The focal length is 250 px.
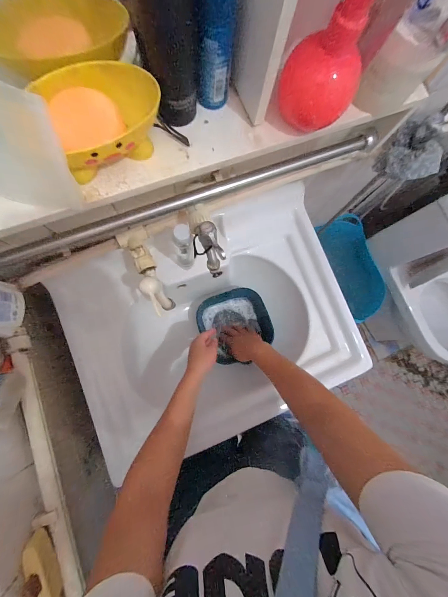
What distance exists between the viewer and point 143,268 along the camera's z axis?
440 millimetres

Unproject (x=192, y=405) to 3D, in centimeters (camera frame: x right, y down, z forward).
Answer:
(-5.6, 19.2, 43.8)

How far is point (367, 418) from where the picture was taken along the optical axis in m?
1.379

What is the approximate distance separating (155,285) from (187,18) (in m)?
0.309

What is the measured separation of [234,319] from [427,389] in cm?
144.2

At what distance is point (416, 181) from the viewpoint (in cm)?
90.1

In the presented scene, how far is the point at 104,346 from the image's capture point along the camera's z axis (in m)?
0.527

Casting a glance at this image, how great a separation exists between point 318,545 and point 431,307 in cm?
140.8

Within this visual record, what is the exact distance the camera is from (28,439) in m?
0.386

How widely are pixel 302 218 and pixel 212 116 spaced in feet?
1.296

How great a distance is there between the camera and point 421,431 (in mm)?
1443

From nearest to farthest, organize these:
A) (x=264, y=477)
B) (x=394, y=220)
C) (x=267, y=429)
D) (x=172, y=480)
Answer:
(x=172, y=480) → (x=264, y=477) → (x=267, y=429) → (x=394, y=220)

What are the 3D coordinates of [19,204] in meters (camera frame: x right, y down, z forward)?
(-0.191, -0.087, 0.229)

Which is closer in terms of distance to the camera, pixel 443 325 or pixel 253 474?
pixel 253 474

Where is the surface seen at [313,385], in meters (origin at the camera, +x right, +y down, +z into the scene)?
(0.151, 0.145, 0.411)

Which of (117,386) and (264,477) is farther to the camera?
(117,386)

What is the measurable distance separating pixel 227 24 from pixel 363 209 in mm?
1086

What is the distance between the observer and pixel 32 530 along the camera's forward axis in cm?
34.7

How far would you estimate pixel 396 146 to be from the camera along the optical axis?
1.414ft

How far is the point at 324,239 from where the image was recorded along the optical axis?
3.808ft

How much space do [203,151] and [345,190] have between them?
65.8 centimetres

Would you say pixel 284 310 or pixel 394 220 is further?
pixel 394 220

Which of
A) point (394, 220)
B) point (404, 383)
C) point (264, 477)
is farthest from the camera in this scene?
point (404, 383)
